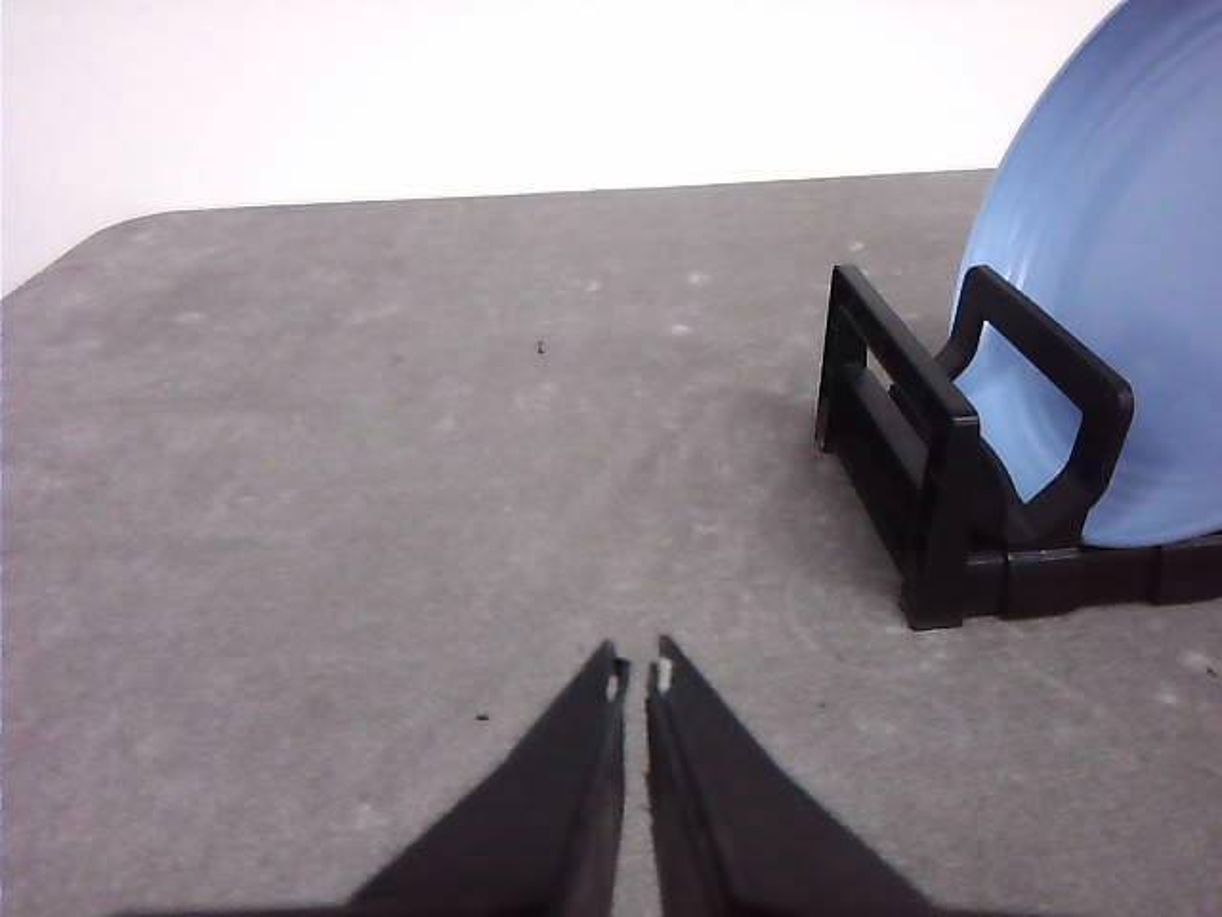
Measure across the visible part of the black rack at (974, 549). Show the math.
True size ≈ 12.3 cm
Edge pixels: (997, 275), (1031, 615)
Apparent size = √((1031 − 997)² + (615 − 275)²) = 342 px
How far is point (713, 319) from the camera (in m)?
0.481
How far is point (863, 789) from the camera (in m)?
0.232
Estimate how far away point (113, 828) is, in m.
0.230
